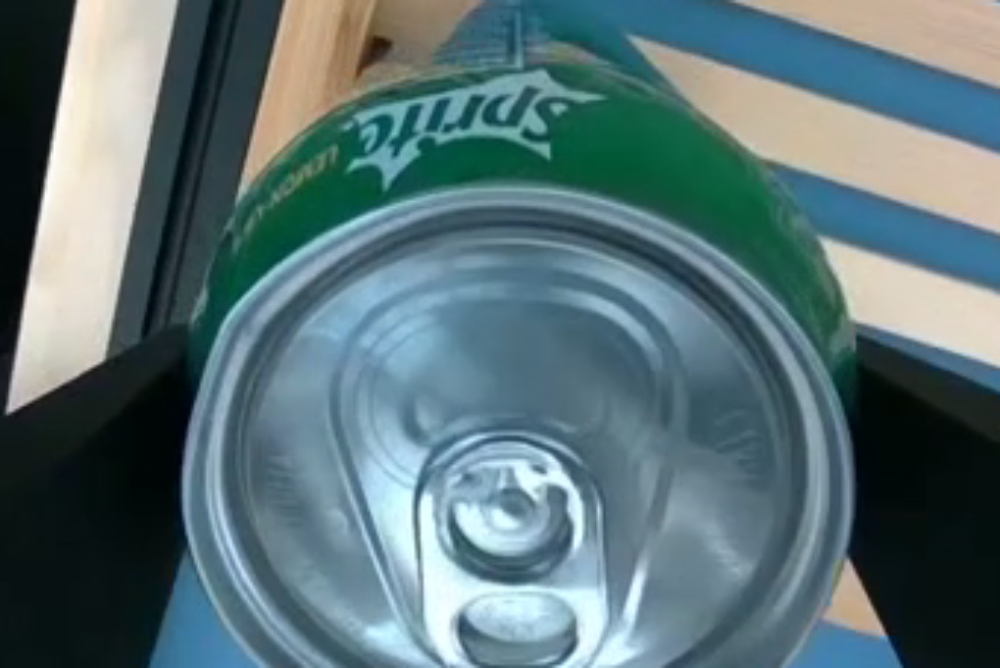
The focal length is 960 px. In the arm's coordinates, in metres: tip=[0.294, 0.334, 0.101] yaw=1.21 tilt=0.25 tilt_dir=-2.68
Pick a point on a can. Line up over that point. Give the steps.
Can: at (516, 492)
Where the gripper would land: (506, 368)
Offset right in the picture ≈ 0.003 m
Offset up in the picture ≈ 0.000 m
Picture right, in the arm's axes = (cos(yaw), sin(yaw)) = (cos(1.21), sin(1.21)) = (0.353, 0.936)
Picture up, in the arm's axes = (-sin(yaw), cos(yaw)) = (-0.936, 0.353)
Move = offset right * picture right + offset up * picture up = 0.003 * (0.353, 0.936) + 0.000 * (-0.936, 0.353) = (0.001, 0.003) m
Goal = tip + move = (0.294, 0.334) + (0.001, 0.003) = (0.295, 0.337) m
Length of the move = sqrt(0.001^2 + 0.003^2) = 0.003 m
Lined up before the move (within 0.02 m)? 0.003 < 0.02, so yes
